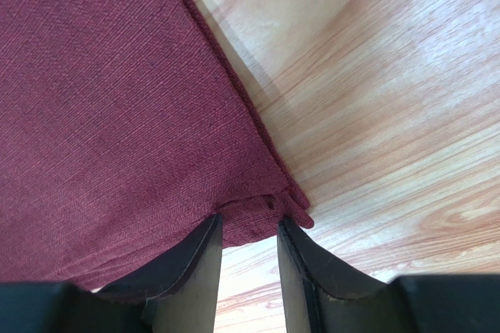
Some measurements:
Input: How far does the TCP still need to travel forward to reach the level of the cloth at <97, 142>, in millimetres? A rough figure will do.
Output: 30 mm
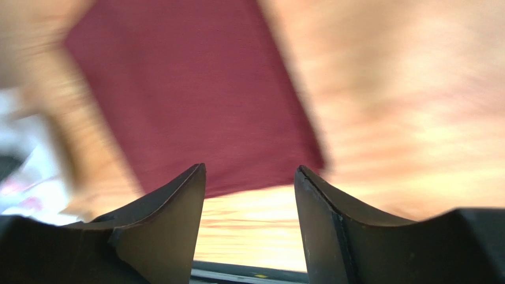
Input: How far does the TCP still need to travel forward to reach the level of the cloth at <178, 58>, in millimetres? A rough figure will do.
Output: 140 mm
